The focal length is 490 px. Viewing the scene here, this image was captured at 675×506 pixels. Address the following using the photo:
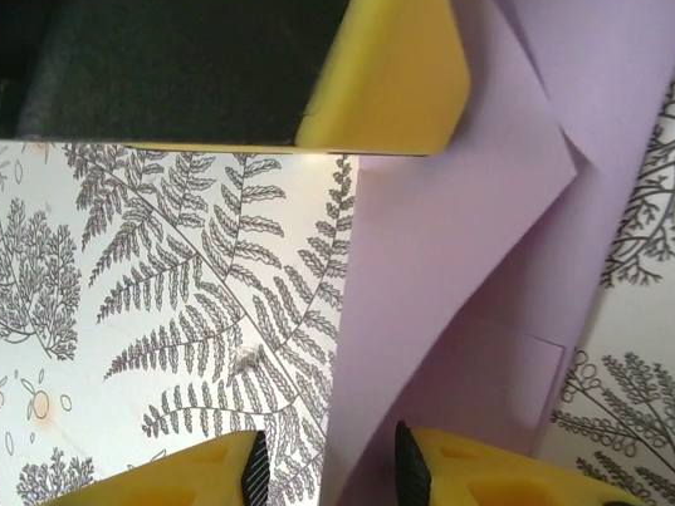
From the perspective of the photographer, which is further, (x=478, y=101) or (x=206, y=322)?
(x=206, y=322)

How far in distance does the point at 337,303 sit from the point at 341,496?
0.043 meters

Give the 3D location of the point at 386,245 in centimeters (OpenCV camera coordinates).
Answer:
(1.1, -0.2, 10.8)

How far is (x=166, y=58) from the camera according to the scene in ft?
0.198

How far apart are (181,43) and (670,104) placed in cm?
8.3

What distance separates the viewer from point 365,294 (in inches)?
4.32

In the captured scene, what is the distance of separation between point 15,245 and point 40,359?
0.046m

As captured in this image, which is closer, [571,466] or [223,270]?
[571,466]

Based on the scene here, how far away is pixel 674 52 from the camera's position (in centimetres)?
8.8

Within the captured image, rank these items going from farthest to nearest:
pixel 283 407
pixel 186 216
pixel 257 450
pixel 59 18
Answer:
pixel 186 216
pixel 283 407
pixel 257 450
pixel 59 18

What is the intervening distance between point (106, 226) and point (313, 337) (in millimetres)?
85

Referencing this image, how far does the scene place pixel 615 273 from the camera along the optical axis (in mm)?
89

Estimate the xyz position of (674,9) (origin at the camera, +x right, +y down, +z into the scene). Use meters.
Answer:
(0.060, -0.043, 0.088)

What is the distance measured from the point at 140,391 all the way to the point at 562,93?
0.131 m

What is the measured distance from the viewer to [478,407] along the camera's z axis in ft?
0.317

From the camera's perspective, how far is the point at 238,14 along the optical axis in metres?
0.061

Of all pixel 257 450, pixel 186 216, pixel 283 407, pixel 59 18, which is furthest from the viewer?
pixel 186 216

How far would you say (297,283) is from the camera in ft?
0.395

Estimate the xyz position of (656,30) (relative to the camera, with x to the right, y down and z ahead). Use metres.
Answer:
(0.057, -0.040, 0.089)

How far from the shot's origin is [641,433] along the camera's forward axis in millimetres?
84

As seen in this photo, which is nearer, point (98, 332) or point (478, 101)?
point (478, 101)

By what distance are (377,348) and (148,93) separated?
0.069 m

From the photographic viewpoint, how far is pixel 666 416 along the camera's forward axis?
83 millimetres
